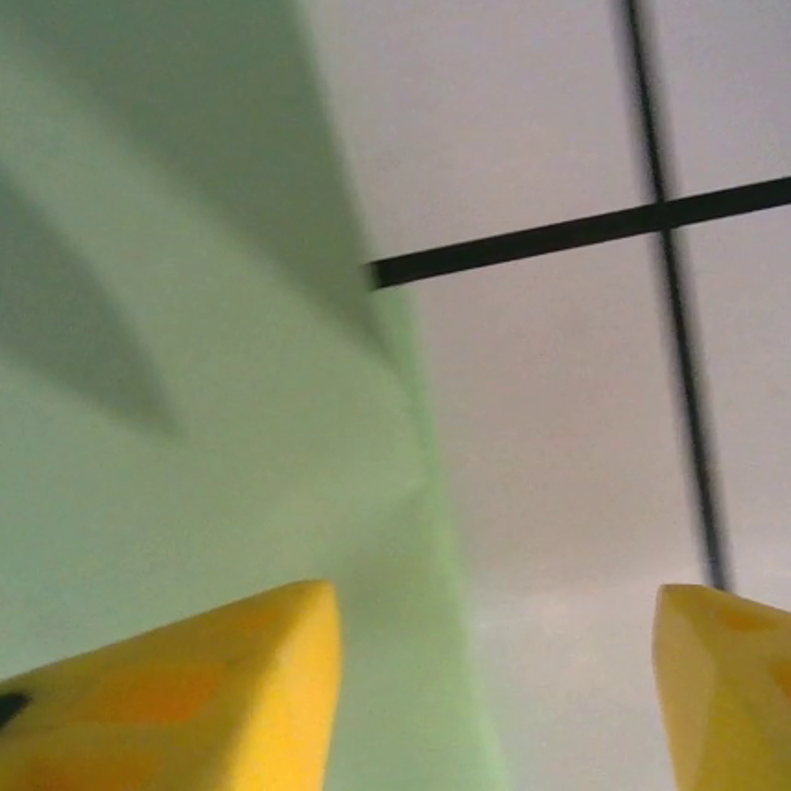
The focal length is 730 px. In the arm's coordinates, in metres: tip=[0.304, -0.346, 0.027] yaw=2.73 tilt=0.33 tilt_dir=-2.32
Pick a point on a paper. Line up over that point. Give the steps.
Paper: at (118, 367)
Where the gripper would land: (479, 555)
Offset right in the picture ≈ -0.051 m
Offset up in the picture ≈ 0.030 m
Picture right, in the arm's axes = (cos(yaw), sin(yaw)) = (cos(2.73), sin(2.73)) = (-0.916, 0.400)
Picture up, in the arm's axes = (-sin(yaw), cos(yaw)) = (-0.400, -0.916)
Move = offset right × picture right + offset up × picture up = -0.051 × (-0.916, 0.400) + 0.030 × (-0.400, -0.916) = (0.035, -0.048) m
Target = tip + move = (0.304, -0.346) + (0.035, -0.048) = (0.339, -0.394) m
Distance to move = √(0.035² + (-0.048)²) = 0.059 m
Lined up before moving (within 0.02 m)? 0.059 ≥ 0.02, so no
